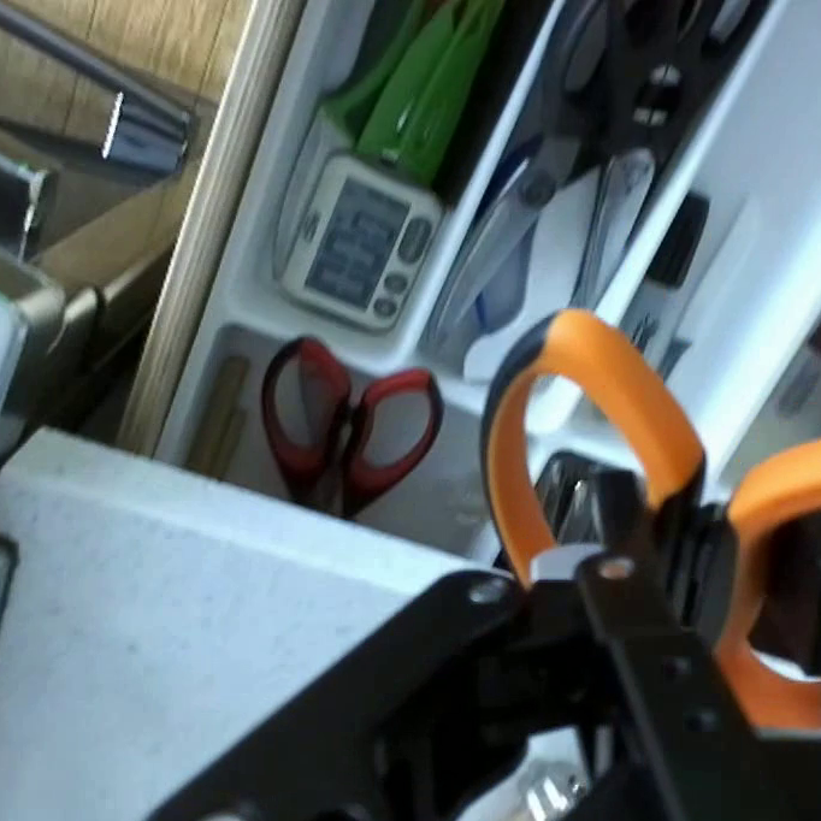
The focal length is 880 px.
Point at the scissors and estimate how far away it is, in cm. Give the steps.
Location: (328, 443)
Opposite edges: (262, 408), (425, 455)
Size in pixels = sqrt((425 - 262)**2 + (455 - 408)**2) = 170 px
True size ~ 9.0 cm
Depth = focal length * true size / size in pixels = 880 * 9.0 / 170 = 46.6 cm
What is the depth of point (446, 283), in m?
0.46
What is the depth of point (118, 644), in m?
0.39
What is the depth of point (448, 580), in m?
0.12
